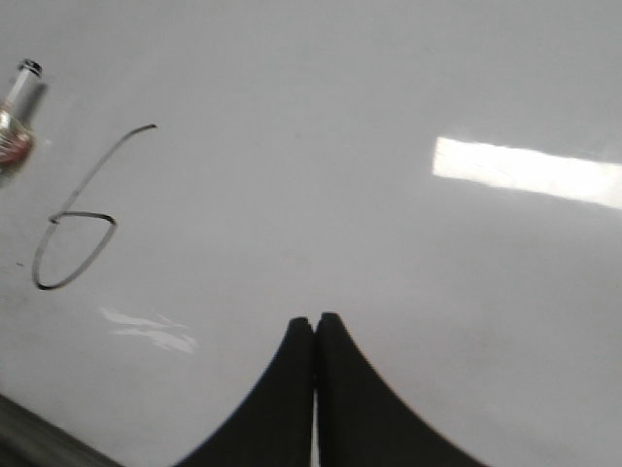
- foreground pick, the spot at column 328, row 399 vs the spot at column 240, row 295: spot at column 328, row 399
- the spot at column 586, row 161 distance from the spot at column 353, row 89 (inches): 5.3
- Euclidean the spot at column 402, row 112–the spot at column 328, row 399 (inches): 8.8
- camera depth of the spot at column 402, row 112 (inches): 11.0
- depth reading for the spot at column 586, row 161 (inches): 9.3
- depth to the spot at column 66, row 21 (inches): 16.4
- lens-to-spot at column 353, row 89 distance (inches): 11.6
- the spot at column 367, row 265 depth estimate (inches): 9.9
